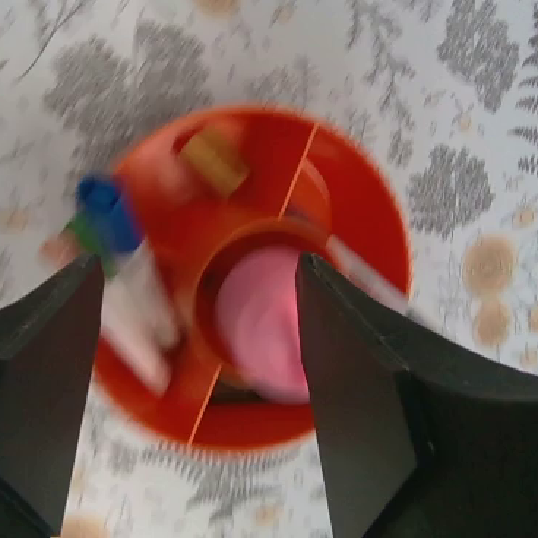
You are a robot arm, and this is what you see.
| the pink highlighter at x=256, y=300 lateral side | right |
